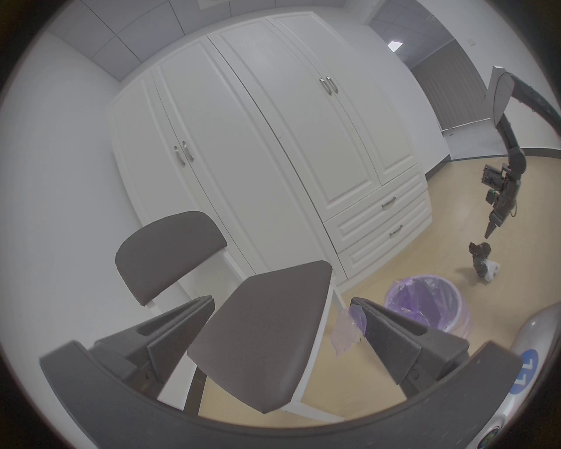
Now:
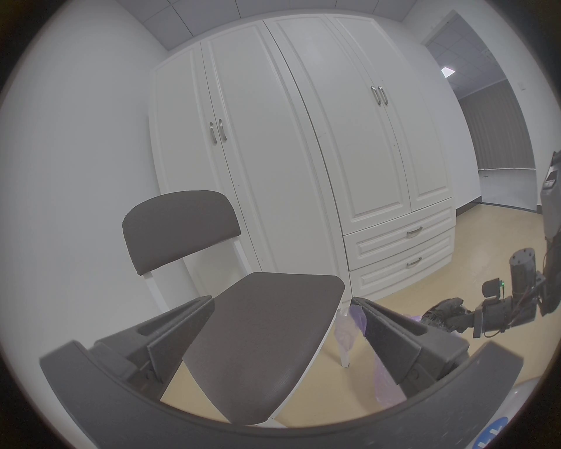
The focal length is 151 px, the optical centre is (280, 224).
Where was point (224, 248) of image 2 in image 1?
[214, 261]
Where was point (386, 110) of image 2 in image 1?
[338, 98]
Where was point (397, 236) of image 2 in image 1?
[373, 211]
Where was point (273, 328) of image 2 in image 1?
[277, 319]
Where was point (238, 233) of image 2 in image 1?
[225, 245]
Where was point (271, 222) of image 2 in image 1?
[253, 226]
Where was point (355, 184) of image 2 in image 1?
[322, 173]
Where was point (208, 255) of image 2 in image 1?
[202, 272]
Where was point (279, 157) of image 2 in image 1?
[246, 165]
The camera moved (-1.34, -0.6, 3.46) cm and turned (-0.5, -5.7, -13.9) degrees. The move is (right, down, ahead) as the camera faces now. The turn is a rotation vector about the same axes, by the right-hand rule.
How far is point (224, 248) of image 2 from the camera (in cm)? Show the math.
Match in image 1: (214, 261)
Lens distortion: small
With the camera's turn undone = (214, 261) rotated by (0.5, 5.7, 13.9) degrees = (225, 244)
Parallax in y = 244 - 248 = -4 px, too small to triangulate
Depth: about 67.5 cm
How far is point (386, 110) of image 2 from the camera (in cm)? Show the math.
Match in image 1: (338, 98)
Lens distortion: too large to triangulate
Depth: about 52.9 cm
